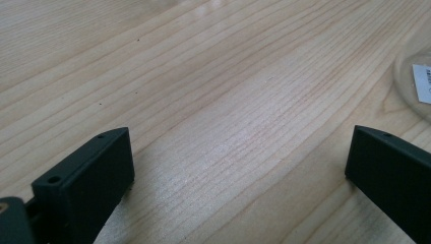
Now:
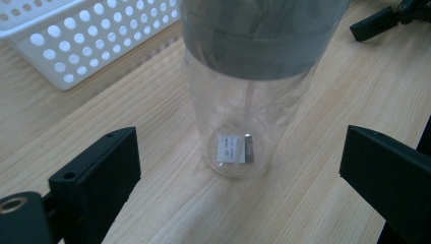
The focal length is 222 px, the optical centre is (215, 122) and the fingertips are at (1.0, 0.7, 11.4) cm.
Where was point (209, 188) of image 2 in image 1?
[412, 141]
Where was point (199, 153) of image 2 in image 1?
[383, 85]
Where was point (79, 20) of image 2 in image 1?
out of view
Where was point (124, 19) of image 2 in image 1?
out of view
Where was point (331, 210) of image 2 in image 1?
out of view
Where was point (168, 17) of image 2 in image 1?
out of view
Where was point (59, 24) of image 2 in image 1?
out of view
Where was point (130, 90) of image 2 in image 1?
out of view
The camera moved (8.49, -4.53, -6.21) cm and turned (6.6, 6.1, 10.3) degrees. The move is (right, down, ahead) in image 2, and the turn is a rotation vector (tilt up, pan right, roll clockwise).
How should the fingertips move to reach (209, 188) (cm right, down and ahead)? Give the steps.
Match in image 1: (412, 141)
Lens distortion: small
Without the rotation = (412, 141) rotated by (-6.6, -6.1, -10.3) degrees = (377, 133)
Disparity in x = 377 − 209 = 168 px
Pixels from centre = 377 − 215 = 162 px
Depth = (focal length × move right − pixels from centre × move ahead) ÷ disparity = (222 × 8.49 − 162 × (-6.21)) ÷ 168 = (1884.78 − (-1006.02)) ÷ 168 = 2890.8 ÷ 168 = 17.2 cm
Right of the camera = (x − centre x) × depth ÷ focal length = (209 − 215) × 17.2 ÷ 222 = -0.5 cm
Down from the camera = (y − centre y) × depth ÷ focal length = (188 − 122) × 17.2 ÷ 222 = 5.1 cm
From the fingertips = (right, down, depth) − fingertips = (-0.5, 5.1, 17.2) − (1.0, 0.7, 11.4) = (-1.5, 4.4, 5.8) cm
Between the fingers? no
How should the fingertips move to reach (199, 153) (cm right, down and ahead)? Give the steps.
Match in image 1: (383, 85)
Lens distortion: small
Without the rotation = (383, 85) rotated by (-6.6, -6.1, -10.3) degrees = (340, 88)
Disparity in x = 340 − 199 = 141 px
Pixels from centre = 340 − 215 = 125 px
Depth = (focal length × move right − pixels from centre × move ahead) ÷ disparity = (222 × 8.49 − 125 × (-6.21)) ÷ 141 = (1884.78 − (-776.25)) ÷ 141 = 2661.03 ÷ 141 = 18.9 cm
Right of the camera = (x − centre x) × depth ÷ focal length = (199 − 215) × 18.9 ÷ 222 = -1.4 cm
Down from the camera = (y − centre y) × depth ÷ focal length = (153 − 122) × 18.9 ÷ 222 = 2.6 cm
From the fingertips = (right, down, depth) − fingertips = (-1.4, 2.6, 18.9) − (1.0, 0.7, 11.4) = (-2.4, 1.9, 7.5) cm
Between the fingers? no
